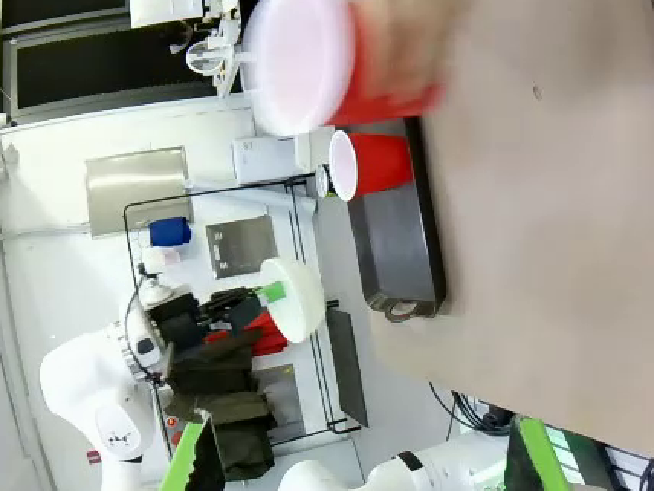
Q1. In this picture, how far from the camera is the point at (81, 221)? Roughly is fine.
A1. 3.9 meters

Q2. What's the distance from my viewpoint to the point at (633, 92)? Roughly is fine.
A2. 0.4 meters

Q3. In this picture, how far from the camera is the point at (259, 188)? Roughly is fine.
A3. 4.2 meters

